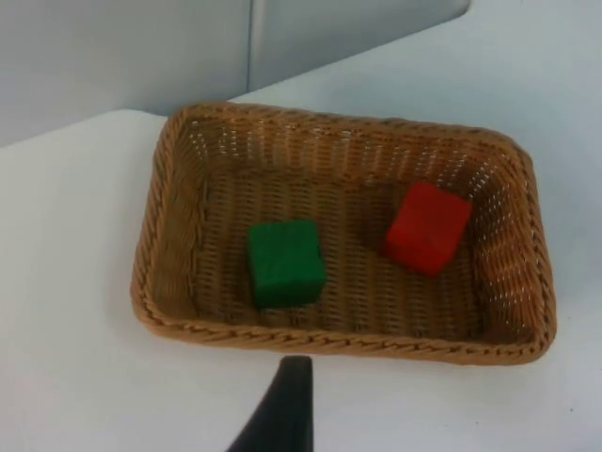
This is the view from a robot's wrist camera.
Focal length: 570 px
**Question:** How wide is the red cube seen at 428,227 where the fingers would close on it, in cm? Answer in a sentence.
**Answer:** The red cube seen at 428,227 is approximately 5.0 cm in width.

**Question:** real length of the basket, in cm? Tell me briefly.
**Answer:** Lengthwise, the basket comes in at around 29.2 cm.

**Question:** what depth is the green cube seen at 286,263 at
Give it in cm. Answer in a sentence.
**Answer:** Seen from the camera, the green cube seen at 286,263 lies at a depth of 40.2 cm.

**Question:** what is distance of the red cube seen at 428,227 to the camera
Give it in cm. Answer in a sentence.
**Answer:** The red cube seen at 428,227 appears at a camera distance of 42.8 cm.

**Question:** Compute the depth of the basket in camera coordinates. Give it in cm. Answer in a sentence.
**Answer:** The estimated depth of the basket from the camera is 37.9 cm.

